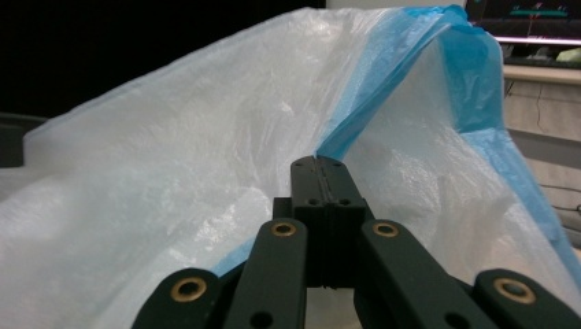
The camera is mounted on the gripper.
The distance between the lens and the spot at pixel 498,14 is 1.4 metres.
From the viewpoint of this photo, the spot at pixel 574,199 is 1.6 metres away.
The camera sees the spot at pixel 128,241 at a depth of 0.1 metres.
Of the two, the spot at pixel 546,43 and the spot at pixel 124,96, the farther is the spot at pixel 546,43.
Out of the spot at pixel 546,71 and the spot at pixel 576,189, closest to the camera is the spot at pixel 546,71.
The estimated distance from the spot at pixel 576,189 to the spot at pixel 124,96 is 2.3 metres.
